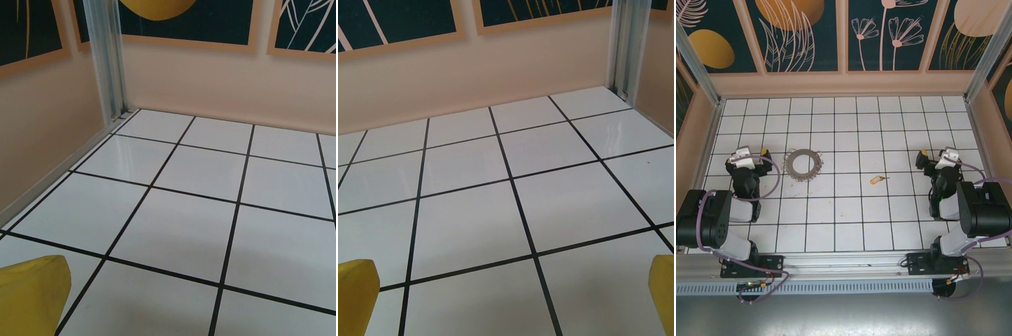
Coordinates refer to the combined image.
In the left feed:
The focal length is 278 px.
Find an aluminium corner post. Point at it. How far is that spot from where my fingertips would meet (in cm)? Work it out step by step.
Where the fingertips would meet: at (206, 270), depth ≈ 9.4 cm
Aluminium corner post: at (105, 59), depth ≈ 47.6 cm
Forward = object depth − fingertip depth = 47.6 − 9.4 = 38.2 cm
Right of the fingertips ≈ -16.8 cm
Down from the fingertips ≈ -22.4 cm
Straight-line distance = √(forward² + right² + down²) = √(38.2² + (-16.8)² + (-22.4)²) = 47.4 cm
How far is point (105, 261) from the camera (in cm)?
23.0
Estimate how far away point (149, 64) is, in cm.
49.2
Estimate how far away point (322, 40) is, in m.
0.409
